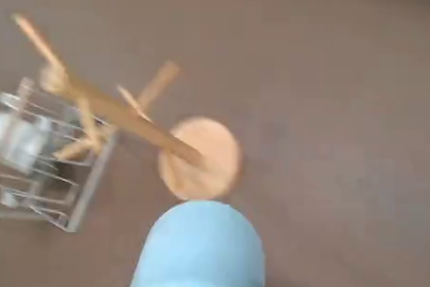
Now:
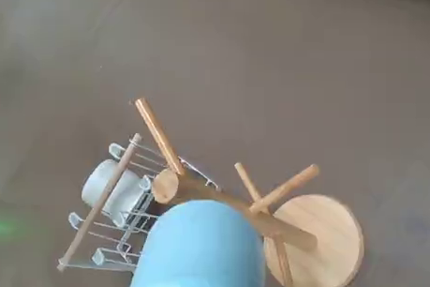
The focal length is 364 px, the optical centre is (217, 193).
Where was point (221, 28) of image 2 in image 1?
out of view
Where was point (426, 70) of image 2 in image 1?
[271, 10]
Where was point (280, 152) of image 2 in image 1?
[165, 92]
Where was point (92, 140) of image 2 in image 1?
out of view
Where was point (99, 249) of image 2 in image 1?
[7, 193]
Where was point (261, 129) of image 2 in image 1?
[147, 75]
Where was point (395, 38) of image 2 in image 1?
out of view
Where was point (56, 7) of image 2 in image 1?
out of view
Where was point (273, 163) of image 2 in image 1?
[160, 102]
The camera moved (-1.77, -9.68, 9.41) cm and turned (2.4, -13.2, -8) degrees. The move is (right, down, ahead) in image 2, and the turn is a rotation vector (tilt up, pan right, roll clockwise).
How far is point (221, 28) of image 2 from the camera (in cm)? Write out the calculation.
Match in image 1: out of view, so can't triangulate
Depth ≈ 74.5 cm
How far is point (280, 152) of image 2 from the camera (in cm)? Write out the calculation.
Match in image 1: (165, 92)
Lens distortion: small
Corrected for the turn = (165, 92) rotated by (-2.4, 13.2, 8) degrees = (262, 108)
Disparity in y = 108 - 152 = -44 px
Pixels from centre = 108 - 193 = -85 px
Depth = (focal length · move down - pixels from centre · move ahead) / disparity = (364 · (-9.68) - (-85) · 9.41) / (-44) = (-3523.52 - (-799.85)) / (-44) = -2723.67 / (-44) = 61.9 cm
